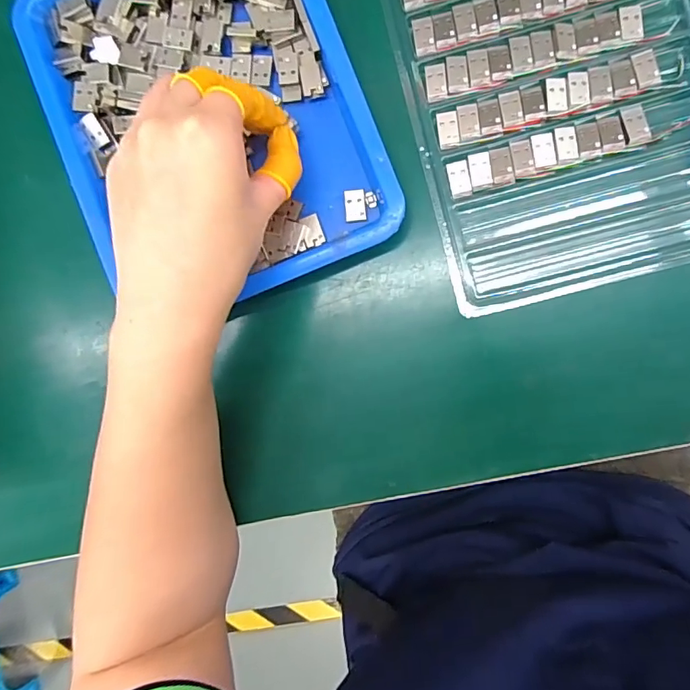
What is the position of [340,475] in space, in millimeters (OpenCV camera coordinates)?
(1, 76, 295)

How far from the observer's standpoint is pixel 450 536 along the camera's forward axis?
40.0 cm

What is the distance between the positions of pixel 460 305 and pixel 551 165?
0.306 ft

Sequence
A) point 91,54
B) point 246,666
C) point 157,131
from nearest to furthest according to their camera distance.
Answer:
point 157,131 < point 91,54 < point 246,666

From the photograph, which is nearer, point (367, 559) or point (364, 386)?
point (364, 386)

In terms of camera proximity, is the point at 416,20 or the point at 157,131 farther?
the point at 416,20

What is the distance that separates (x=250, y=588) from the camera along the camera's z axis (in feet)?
3.779

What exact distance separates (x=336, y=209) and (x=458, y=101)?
3.67 inches

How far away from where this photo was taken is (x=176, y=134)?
209mm

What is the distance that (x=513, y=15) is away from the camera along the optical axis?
251 millimetres

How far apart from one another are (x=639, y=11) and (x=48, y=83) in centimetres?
33.7

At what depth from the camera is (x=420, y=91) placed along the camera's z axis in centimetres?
26.8

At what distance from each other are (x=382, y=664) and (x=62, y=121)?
364 mm

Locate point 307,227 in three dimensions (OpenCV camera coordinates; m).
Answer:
(-0.019, -0.070, 0.288)

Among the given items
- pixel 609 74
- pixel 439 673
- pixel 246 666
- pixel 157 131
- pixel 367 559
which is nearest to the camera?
pixel 157 131

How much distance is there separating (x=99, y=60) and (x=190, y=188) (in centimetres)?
15.7

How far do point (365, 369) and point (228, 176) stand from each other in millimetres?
131

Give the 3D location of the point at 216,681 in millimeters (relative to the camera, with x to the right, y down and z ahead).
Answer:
(-66, 184, 291)

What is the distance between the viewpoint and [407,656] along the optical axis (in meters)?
0.290

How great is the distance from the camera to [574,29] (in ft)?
0.802

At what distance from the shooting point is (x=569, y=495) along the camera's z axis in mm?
389

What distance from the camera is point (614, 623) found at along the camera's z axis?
26.4cm

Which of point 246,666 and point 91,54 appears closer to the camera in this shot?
point 91,54
